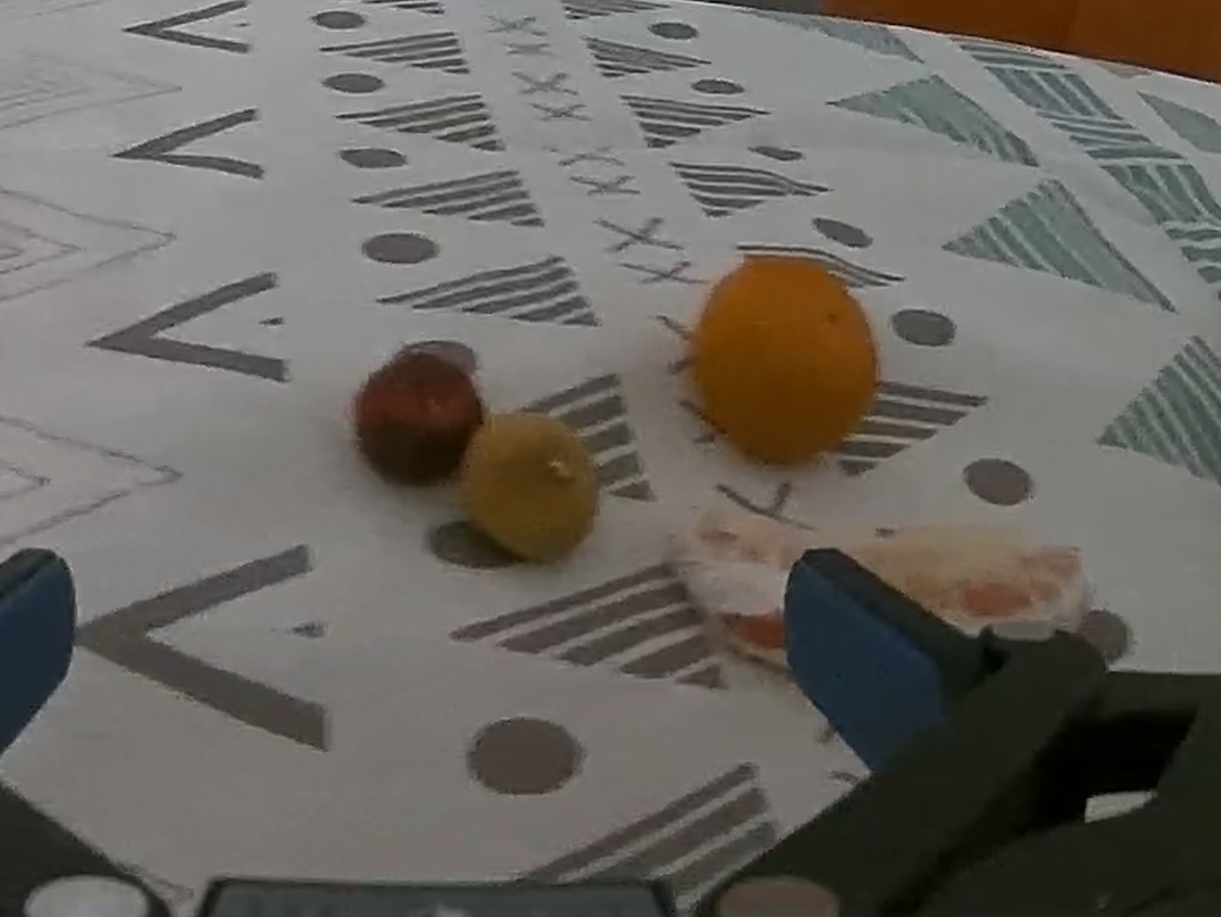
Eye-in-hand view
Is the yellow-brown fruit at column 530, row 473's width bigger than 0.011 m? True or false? True
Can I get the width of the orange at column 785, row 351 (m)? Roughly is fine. 0.04 m
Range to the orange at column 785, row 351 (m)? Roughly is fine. 0.24 m
